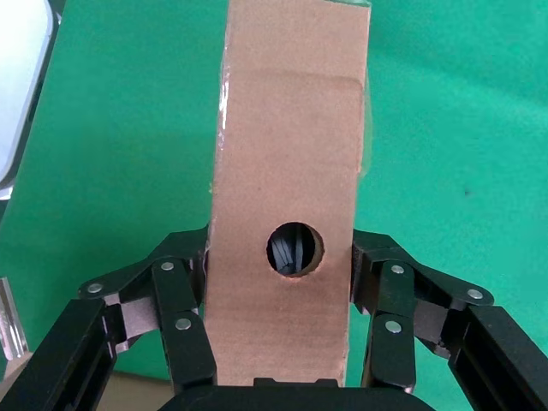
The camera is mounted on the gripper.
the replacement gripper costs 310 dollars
Depth of point (407, 190) from the viewer? In m, please. Just the number.
0.401
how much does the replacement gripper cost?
310 dollars
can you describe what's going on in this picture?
a black robotic gripper has its two fingers on either side of a long brown cardboard piece, seen from above. the cardboard has a hole with something dark and grey inside, and it rests over a bright green surface. part of a pale object with a dark edge shows in the top left corner.
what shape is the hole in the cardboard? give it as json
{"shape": "round"}
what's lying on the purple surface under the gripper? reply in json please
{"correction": "the surface is green, not purple", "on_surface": "a brown cardboard object with a hole in it"}
What is the true 3D distance from point (218, 318) to the point @ (288, 154)? In m, please. Just the number.
0.064
What is the depth value of the point @ (288, 154)? In m, please. Just the number.
0.136
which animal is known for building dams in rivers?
beavers are known for building dams in rivers.
Range to point (153, 21)? In m, please. Just the number.
0.367
